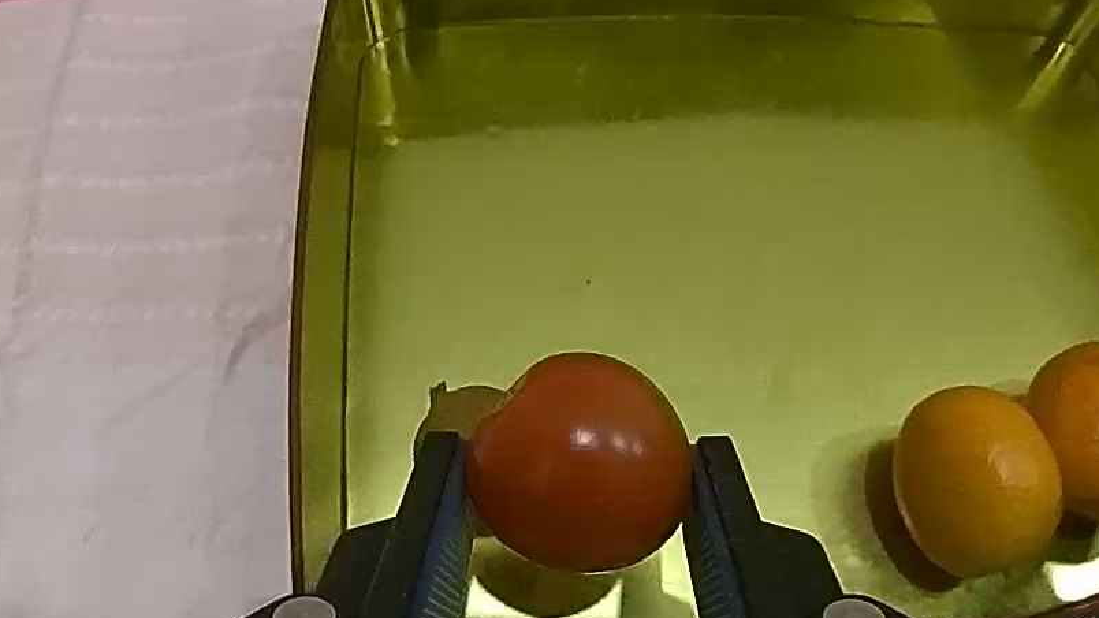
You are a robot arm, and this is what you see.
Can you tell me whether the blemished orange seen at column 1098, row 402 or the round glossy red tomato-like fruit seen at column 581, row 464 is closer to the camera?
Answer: round glossy red tomato-like fruit
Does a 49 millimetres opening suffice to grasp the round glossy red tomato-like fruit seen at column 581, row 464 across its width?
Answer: Yes
